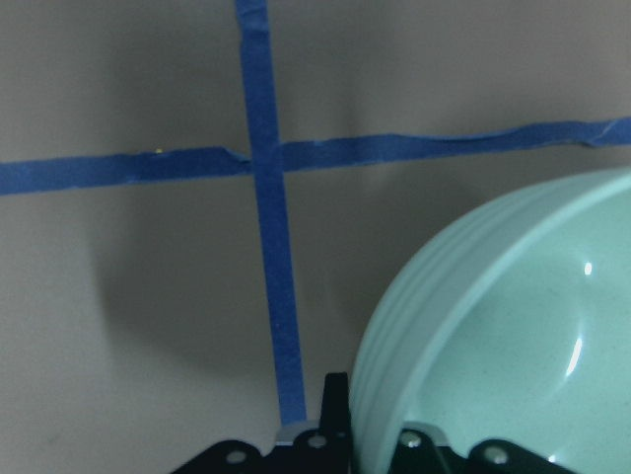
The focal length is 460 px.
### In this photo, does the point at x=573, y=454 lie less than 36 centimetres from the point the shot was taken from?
Yes

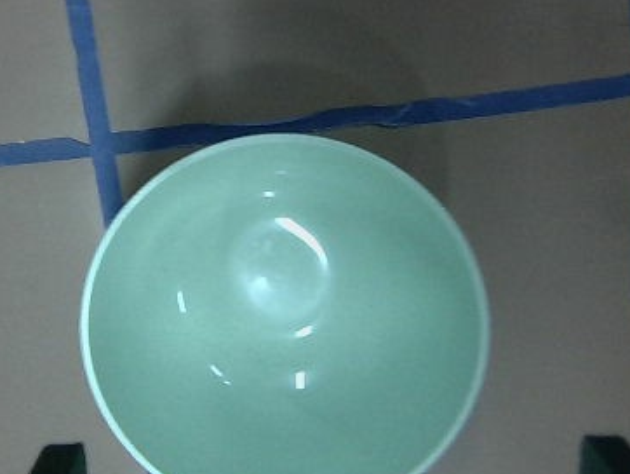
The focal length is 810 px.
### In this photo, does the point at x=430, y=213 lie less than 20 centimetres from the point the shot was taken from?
No

